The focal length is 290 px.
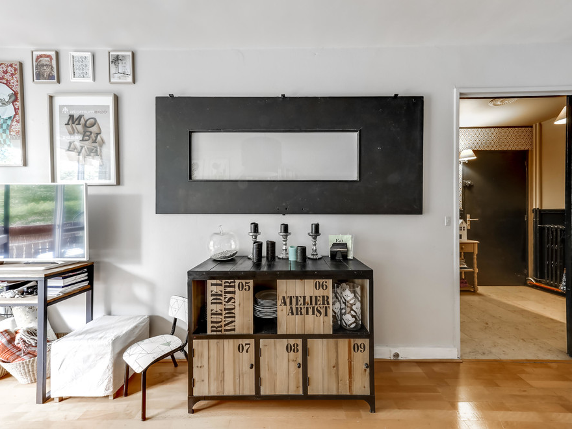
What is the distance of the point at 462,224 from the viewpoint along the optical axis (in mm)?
4227

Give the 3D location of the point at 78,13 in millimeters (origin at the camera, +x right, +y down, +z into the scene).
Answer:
(-1406, -1364, 1991)

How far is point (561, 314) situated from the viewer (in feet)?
10.9

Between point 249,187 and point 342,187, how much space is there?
747 mm

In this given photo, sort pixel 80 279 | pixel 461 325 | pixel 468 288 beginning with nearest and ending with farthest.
1. pixel 80 279
2. pixel 461 325
3. pixel 468 288

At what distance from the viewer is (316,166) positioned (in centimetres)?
235

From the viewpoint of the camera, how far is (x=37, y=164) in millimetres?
2439

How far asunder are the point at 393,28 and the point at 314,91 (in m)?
0.71

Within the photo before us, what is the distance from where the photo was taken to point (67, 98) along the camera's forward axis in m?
2.41

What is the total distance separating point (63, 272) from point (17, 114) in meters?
1.42

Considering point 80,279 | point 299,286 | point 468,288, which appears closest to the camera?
point 299,286

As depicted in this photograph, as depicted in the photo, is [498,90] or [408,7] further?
[498,90]

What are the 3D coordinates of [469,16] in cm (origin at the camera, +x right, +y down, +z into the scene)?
(127, -137, 200)

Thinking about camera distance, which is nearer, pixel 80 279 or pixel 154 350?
pixel 154 350

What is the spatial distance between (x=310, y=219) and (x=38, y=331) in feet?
6.51

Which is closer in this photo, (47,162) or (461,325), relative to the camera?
(47,162)

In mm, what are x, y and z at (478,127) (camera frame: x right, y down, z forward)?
(3099, -1394, 4643)

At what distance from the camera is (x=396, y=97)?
7.57 ft

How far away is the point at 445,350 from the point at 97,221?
304 centimetres

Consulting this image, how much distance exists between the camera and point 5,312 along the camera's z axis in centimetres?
251

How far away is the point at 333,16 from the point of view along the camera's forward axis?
2.00 m

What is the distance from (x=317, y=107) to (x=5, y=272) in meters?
2.50

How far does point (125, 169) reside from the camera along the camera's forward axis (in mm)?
2430
